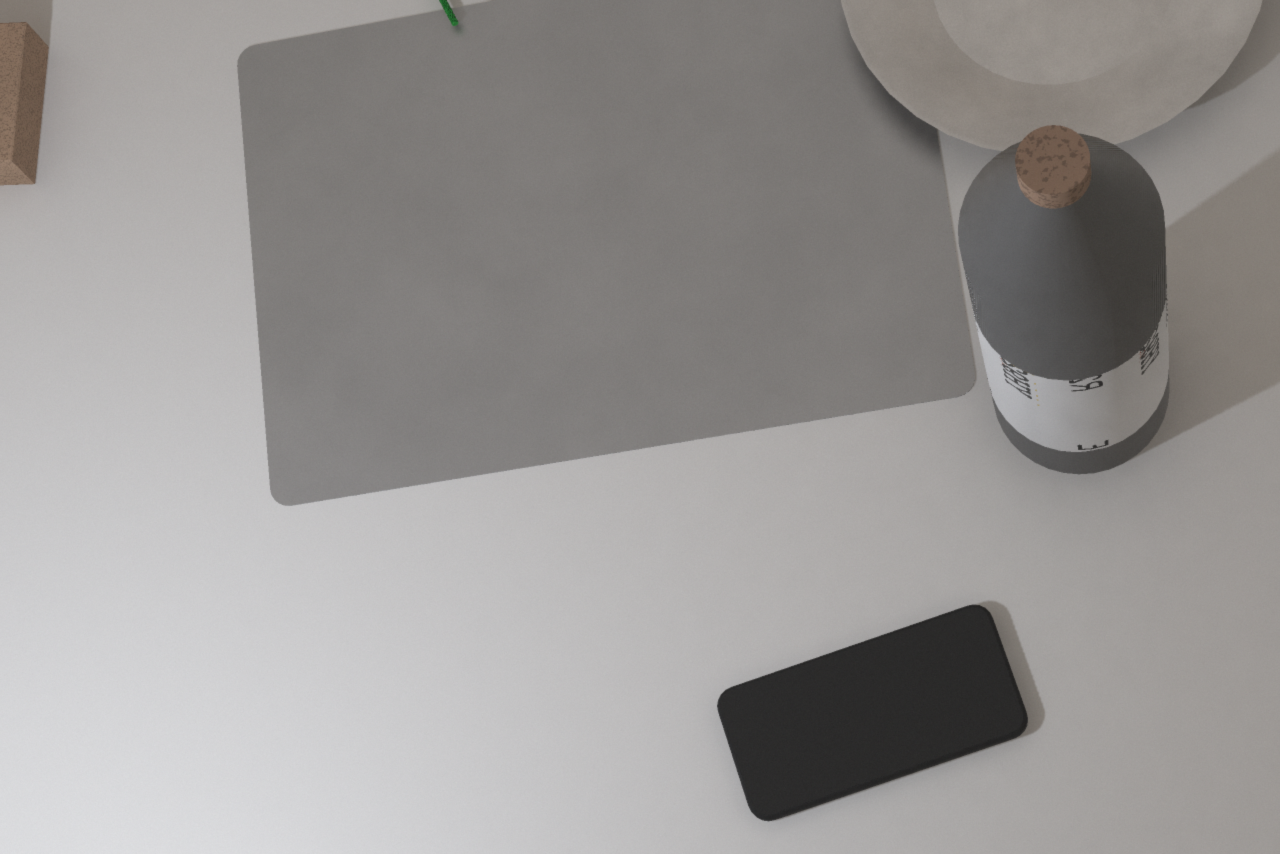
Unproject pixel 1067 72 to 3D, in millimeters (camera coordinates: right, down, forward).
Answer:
(221, -183, 1527)

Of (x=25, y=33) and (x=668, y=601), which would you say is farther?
(x=25, y=33)

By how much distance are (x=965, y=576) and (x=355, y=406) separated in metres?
0.333

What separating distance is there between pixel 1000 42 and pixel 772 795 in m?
0.411

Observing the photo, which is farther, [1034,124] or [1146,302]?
[1034,124]

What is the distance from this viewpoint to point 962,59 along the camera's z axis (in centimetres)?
153.8

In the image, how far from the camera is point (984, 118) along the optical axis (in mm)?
1515

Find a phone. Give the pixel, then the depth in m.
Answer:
(872, 712), 1.445 m

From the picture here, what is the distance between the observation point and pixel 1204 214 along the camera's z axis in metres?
1.497

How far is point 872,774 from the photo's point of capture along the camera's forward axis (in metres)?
1.437

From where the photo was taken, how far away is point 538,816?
1.469m

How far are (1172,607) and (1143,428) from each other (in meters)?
0.089

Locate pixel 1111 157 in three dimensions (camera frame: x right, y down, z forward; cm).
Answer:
(19.9, -11.4, 124.3)

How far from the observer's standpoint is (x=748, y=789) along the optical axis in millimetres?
1445

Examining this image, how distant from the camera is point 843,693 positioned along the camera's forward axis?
1.451 m

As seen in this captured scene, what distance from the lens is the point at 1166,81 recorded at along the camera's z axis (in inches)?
59.25

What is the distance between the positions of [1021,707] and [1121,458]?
0.134m

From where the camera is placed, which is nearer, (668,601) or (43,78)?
(668,601)
